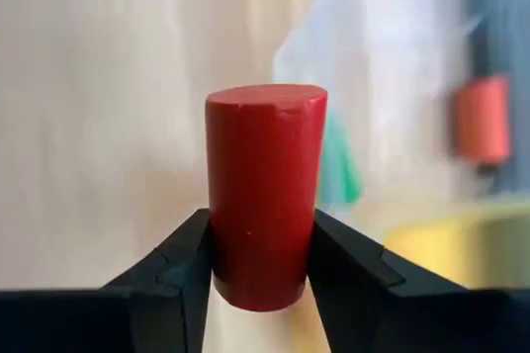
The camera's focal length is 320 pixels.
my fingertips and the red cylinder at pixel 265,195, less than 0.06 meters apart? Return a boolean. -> true
